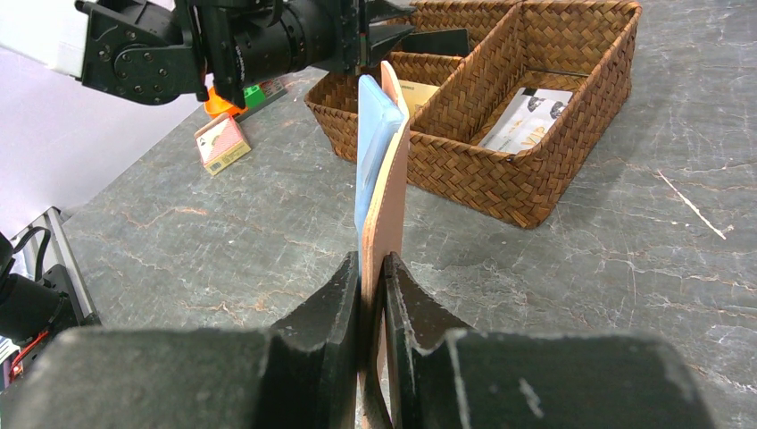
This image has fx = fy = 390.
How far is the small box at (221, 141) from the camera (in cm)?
54.8
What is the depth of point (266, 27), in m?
0.301
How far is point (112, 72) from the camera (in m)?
0.275
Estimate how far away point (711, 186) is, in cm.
27.2
